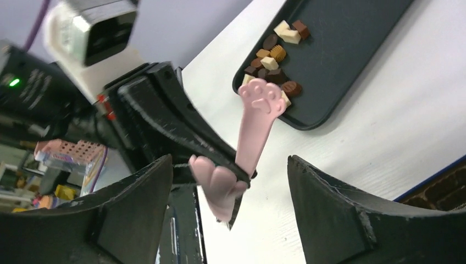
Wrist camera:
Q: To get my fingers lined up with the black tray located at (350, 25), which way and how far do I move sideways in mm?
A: 197 mm right
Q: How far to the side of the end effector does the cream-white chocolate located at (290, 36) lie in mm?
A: 112 mm right
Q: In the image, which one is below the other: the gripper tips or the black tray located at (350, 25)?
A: the gripper tips
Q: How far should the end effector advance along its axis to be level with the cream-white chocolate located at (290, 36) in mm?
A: 341 mm
